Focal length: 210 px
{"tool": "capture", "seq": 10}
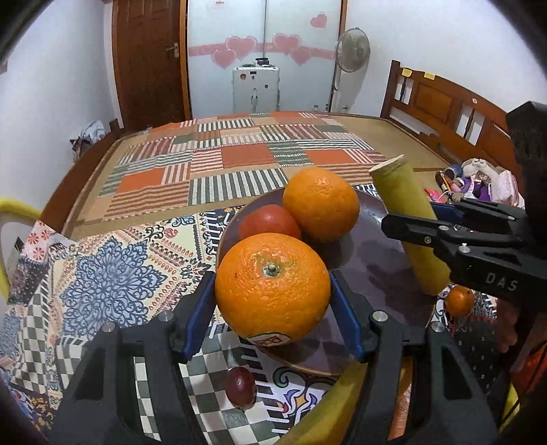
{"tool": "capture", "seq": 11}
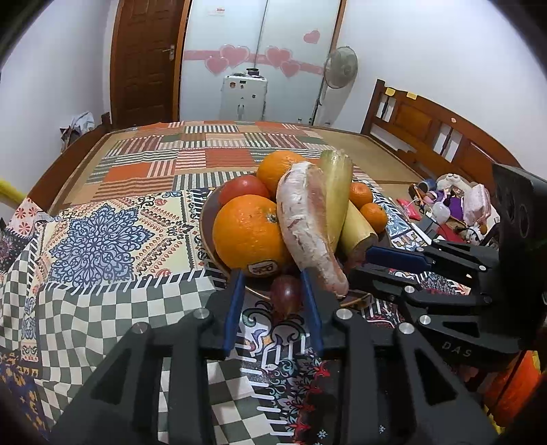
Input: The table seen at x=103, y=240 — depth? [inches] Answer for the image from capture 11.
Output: ~6.8 in
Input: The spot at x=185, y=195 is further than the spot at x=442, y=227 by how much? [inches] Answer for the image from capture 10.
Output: ~17.8 in
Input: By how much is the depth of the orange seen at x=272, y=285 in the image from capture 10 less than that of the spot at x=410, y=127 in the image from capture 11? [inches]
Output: 40.8 in
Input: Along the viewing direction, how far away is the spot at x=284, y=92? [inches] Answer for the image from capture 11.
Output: ~73.2 in
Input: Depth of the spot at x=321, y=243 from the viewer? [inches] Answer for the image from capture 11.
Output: ~4.9 in
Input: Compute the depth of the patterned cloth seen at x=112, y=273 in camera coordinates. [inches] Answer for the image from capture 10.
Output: ~6.5 in
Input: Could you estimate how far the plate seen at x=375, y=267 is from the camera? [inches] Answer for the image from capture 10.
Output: ~6.8 in
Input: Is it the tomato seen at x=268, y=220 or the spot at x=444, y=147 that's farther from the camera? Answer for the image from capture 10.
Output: the spot at x=444, y=147
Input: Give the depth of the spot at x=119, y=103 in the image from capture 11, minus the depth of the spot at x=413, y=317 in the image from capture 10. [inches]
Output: 62.5 in
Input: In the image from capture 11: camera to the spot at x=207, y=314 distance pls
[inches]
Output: ~3.0 in
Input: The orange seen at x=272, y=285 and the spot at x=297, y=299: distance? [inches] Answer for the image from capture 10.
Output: ~0.5 in
